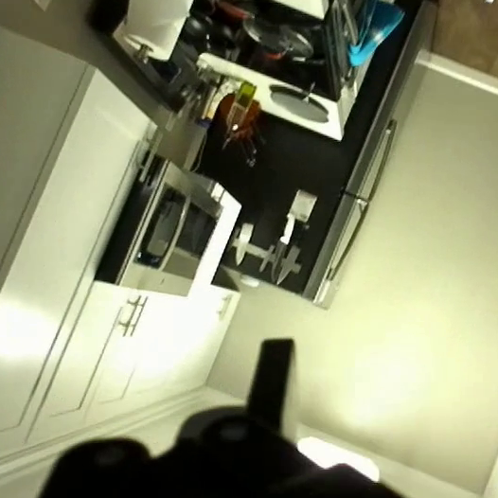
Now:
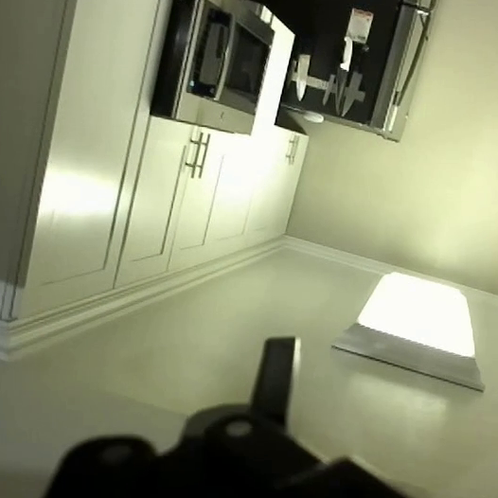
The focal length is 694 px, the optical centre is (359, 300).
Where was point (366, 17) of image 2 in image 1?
[310, 199]
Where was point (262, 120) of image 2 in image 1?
[200, 282]
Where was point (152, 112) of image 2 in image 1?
[97, 277]
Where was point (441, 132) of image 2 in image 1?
[368, 305]
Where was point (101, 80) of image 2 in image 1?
[55, 250]
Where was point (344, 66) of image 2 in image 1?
[284, 240]
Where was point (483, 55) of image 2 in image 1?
[413, 242]
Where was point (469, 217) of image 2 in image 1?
[387, 389]
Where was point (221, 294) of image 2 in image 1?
hidden
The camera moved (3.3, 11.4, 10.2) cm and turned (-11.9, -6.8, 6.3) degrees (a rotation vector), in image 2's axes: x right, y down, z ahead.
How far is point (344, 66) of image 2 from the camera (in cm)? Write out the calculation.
In image 1: (284, 240)
Lens distortion: small
With the camera's turn undone = (284, 240) rotated by (11.9, 6.8, -6.3) degrees = (351, 95)
Shift in y = 95 − 66 = 29 px
Pixels from centre = 95 − 300 = -205 px
Depth = (focal length × move down − pixels from centre × move ahead) ÷ shift = (694 × 11.4 − (-205) × 10.2) ÷ 29 = (7911.6 − (-2091)) ÷ 29 = 10002.6 ÷ 29 = 344.9 cm
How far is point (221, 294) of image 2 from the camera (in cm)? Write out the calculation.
In image 1: hidden, so can't triangulate
Depth by eye ≈ 279.7 cm
